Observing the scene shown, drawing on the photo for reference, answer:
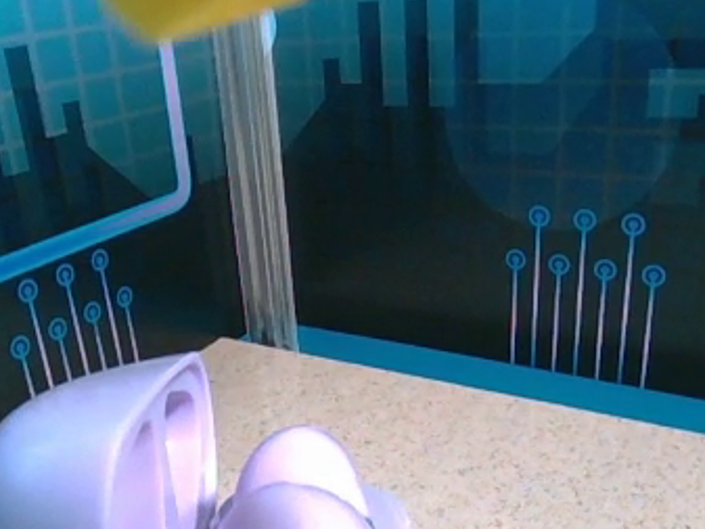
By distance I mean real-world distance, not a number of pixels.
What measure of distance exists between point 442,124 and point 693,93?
19.1cm

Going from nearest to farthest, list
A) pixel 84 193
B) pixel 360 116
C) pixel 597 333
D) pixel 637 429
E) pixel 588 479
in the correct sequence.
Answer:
pixel 588 479 < pixel 637 429 < pixel 84 193 < pixel 597 333 < pixel 360 116

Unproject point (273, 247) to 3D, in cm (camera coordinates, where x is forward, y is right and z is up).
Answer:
(80.3, -7.9, 1.6)

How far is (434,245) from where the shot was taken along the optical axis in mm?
733

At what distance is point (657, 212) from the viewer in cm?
62.6

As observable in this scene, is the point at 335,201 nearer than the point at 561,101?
No

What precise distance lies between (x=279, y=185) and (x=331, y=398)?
0.739 ft

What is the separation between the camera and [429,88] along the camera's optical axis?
68.9 centimetres

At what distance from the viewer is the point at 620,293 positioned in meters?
0.659

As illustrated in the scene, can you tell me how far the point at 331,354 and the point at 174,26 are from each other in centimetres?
65.3

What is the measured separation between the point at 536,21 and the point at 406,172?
0.163 m

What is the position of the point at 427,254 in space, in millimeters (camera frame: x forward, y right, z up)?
(738, 66, 8)

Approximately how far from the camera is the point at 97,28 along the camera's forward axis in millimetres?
631

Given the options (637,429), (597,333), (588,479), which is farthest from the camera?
(597,333)

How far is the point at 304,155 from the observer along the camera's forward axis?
772mm

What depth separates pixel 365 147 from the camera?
28.99 inches

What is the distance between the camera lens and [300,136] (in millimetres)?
768

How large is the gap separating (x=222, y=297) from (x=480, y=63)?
324mm

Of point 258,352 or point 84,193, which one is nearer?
point 84,193

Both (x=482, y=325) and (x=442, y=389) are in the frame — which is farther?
(x=482, y=325)

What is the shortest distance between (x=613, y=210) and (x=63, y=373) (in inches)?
17.63

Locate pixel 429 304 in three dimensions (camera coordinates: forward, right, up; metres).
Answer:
(0.755, 0.070, -0.037)

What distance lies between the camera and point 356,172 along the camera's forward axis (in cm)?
75.0
